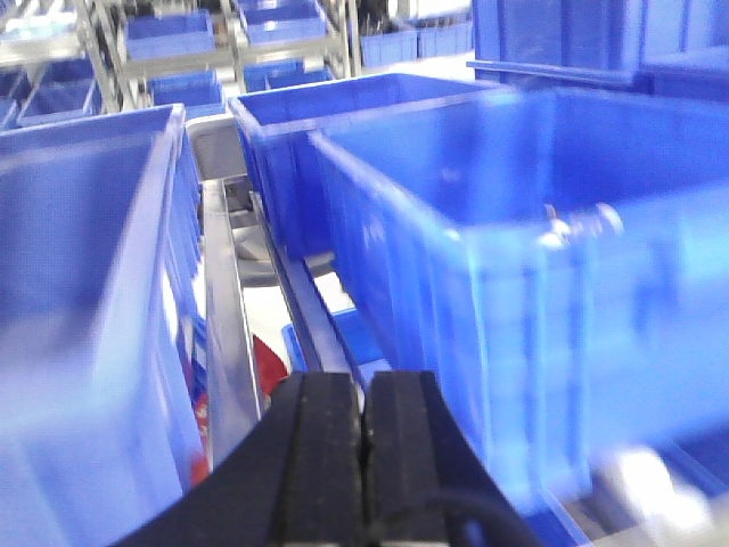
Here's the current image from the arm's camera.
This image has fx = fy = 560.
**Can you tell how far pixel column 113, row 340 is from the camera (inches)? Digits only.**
7.7

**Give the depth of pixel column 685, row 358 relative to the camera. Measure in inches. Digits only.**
12.7

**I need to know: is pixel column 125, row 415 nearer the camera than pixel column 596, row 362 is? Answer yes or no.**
Yes

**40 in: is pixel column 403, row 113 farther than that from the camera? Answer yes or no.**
No

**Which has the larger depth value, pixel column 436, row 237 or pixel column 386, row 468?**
pixel column 436, row 237

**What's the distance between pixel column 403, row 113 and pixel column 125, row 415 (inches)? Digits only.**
20.4

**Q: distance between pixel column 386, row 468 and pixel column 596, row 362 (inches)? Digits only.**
10.0

